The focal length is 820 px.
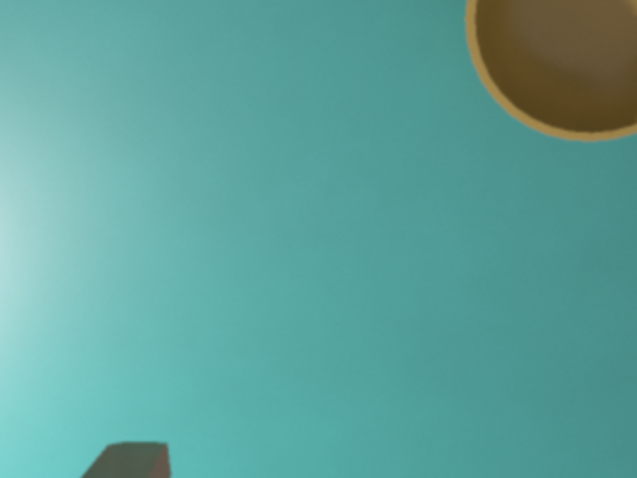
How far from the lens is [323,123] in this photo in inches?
12.20

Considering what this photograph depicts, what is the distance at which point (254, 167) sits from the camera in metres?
0.322

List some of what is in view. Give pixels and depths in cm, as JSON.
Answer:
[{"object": "bowl", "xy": [601, 6], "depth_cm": 27.2}]

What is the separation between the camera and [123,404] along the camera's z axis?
38.6 cm

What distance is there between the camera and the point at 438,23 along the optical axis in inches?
11.26

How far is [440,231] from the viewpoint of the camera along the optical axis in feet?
1.069

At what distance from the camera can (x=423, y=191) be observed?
318 millimetres

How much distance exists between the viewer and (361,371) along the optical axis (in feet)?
1.191
